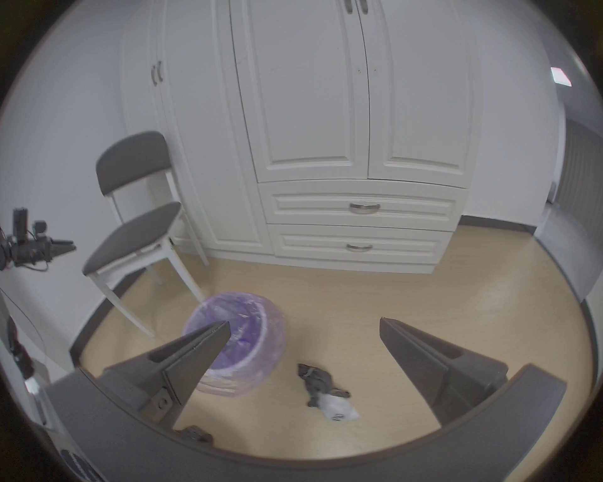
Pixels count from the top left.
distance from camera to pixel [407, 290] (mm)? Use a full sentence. Pixel [407, 290] appears at a camera distance of 638 millimetres.
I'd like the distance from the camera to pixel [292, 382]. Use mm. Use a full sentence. Pixel [292, 382] has a depth from the camera of 411 millimetres.
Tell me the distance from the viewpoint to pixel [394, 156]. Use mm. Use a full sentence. Looking through the camera, pixel [394, 156] is about 435 millimetres away.
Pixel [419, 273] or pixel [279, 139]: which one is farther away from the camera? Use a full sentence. As for pixel [419, 273] and pixel [279, 139], the farther away is pixel [419, 273].
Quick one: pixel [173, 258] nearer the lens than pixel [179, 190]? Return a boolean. True
